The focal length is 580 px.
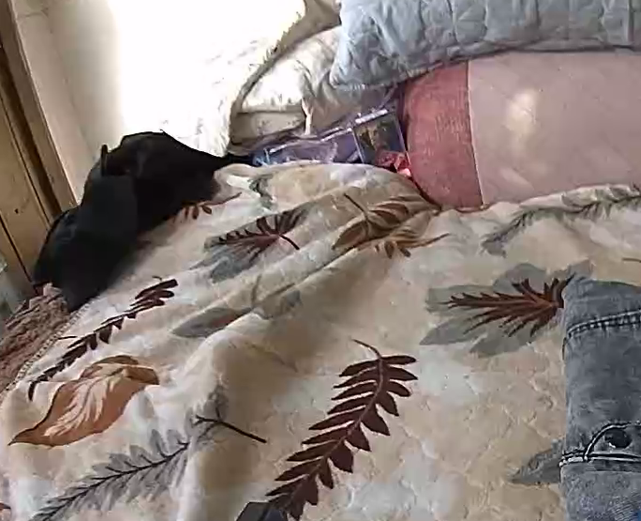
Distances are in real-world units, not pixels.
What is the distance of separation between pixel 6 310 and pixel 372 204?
856 millimetres

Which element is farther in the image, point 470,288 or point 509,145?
point 509,145

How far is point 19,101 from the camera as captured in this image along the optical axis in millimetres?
1136

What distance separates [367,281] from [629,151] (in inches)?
13.98

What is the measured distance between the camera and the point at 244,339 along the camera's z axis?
0.46 m

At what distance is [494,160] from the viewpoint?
684 millimetres

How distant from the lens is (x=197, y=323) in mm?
569

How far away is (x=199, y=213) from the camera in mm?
829

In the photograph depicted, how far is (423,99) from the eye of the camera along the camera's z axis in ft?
2.39

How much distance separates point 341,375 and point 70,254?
0.47 m

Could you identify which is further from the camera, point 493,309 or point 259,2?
point 259,2

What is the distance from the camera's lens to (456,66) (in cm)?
70.2

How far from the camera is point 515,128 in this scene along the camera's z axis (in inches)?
26.07

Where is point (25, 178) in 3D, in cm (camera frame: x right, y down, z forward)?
(-66.4, -20.2, 116.1)

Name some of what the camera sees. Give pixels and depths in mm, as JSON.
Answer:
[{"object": "leaf-print quilted bedspread", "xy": [290, 430], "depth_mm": 402}, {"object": "leaf-print blanket", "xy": [233, 392], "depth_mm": 415}]

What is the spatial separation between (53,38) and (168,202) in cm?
71.0

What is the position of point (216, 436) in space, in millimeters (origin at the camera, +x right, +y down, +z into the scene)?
(-76, 118, 383)

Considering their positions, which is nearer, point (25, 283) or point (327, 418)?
point (327, 418)
